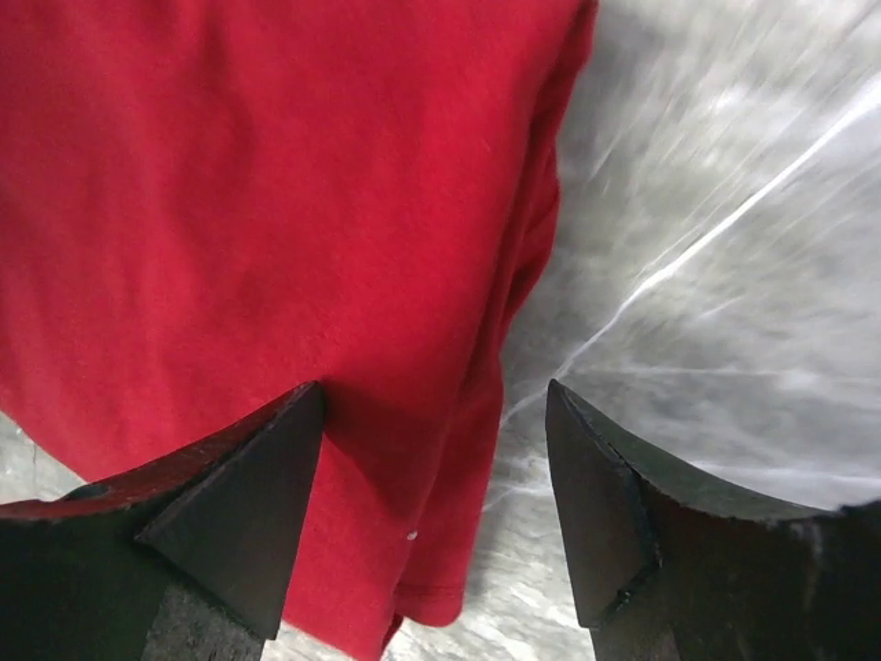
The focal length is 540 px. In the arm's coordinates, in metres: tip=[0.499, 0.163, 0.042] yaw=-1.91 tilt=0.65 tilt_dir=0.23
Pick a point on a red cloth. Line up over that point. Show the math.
Red cloth: at (264, 196)
Where the gripper would land: (432, 394)
Error right in the image: about -0.048 m
Error up in the image: about 0.052 m
Image right, in the arm's axes = (cos(yaw), sin(yaw)) = (cos(-1.91), sin(-1.91)) = (-0.333, -0.943)
Image up, in the arm's axes = (-sin(yaw), cos(yaw)) = (0.943, -0.333)
Move = error right * image right + error up * image up = -0.048 * (-0.333, -0.943) + 0.052 * (0.943, -0.333) = (0.065, 0.028) m
New position = tip + move = (0.499, 0.163) + (0.065, 0.028) = (0.564, 0.191) m
Length of the move = sqrt(0.065^2 + 0.028^2) = 0.071 m
Already lined up (within 0.02 m)? 0.071 >= 0.02, so no
